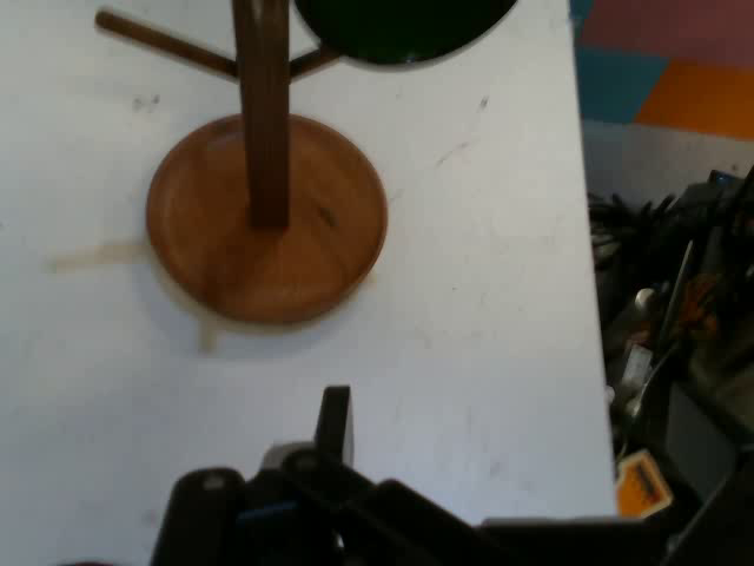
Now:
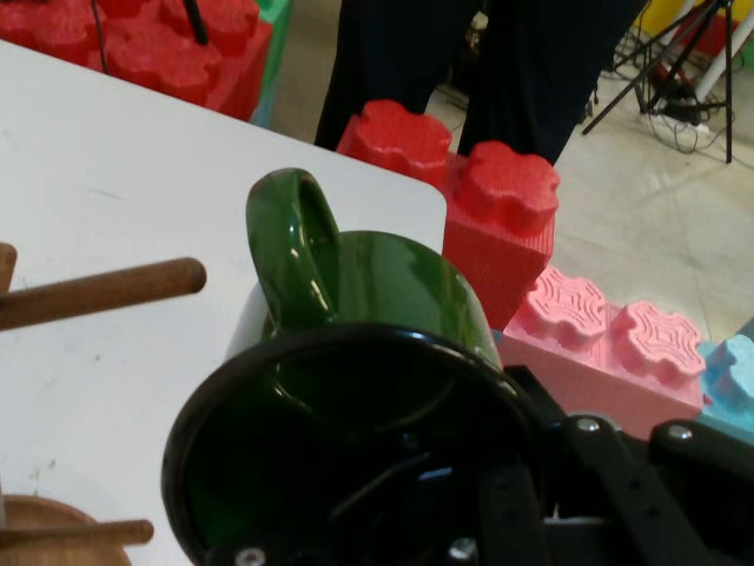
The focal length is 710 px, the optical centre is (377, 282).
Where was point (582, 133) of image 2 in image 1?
out of view
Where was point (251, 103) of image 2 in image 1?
out of view
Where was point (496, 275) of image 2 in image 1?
out of view
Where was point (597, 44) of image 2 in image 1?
out of view
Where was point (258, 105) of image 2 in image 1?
out of view
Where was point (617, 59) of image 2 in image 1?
out of view
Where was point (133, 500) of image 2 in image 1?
[333, 112]
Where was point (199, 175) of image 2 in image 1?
out of view
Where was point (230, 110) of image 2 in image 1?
out of view
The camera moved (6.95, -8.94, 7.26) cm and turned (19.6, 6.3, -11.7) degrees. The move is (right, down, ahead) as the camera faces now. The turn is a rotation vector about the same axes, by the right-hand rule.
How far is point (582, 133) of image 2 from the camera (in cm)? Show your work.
Same point in image 1: out of view, so can't triangulate
Estimated depth ≈ 213.0 cm
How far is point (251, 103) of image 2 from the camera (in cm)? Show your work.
Same point in image 1: out of view, so can't triangulate
Estimated depth ≈ 106.0 cm
